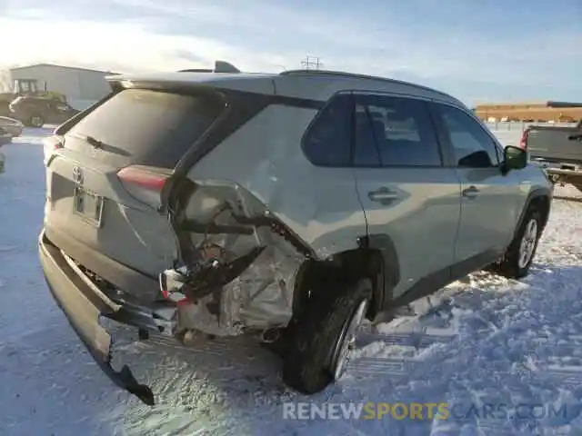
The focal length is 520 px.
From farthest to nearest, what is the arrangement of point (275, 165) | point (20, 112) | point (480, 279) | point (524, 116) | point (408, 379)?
point (524, 116) → point (20, 112) → point (480, 279) → point (408, 379) → point (275, 165)

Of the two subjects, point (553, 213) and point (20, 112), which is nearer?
point (553, 213)

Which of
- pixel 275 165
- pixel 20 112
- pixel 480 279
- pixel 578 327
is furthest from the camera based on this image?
pixel 20 112

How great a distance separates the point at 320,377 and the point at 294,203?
1151mm

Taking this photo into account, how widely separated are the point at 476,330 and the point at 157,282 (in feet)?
9.24

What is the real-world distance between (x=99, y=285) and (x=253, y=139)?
1.18 metres

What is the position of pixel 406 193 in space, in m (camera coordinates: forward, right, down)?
(3.49, 0.77, -0.16)

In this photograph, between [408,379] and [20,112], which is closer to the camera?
[408,379]

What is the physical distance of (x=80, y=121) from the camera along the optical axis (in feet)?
11.3

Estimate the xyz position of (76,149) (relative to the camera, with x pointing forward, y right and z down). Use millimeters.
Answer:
(3102, -1270, -407)

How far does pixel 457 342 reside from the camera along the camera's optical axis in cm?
403

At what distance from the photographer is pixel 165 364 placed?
351 cm

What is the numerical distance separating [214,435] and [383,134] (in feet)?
6.92

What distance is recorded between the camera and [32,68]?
176 ft

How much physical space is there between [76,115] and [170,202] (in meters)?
1.51

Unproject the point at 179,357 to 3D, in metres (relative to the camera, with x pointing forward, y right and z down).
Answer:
(3.60, -0.77, 0.96)

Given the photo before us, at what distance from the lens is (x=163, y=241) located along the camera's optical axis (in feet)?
8.48

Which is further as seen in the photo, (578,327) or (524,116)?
(524,116)

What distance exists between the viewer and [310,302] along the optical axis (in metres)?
3.23

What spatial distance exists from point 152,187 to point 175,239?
0.27m

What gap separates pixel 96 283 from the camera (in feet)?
9.55

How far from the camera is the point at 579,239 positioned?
7.54 m

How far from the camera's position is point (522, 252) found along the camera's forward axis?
5.59 metres
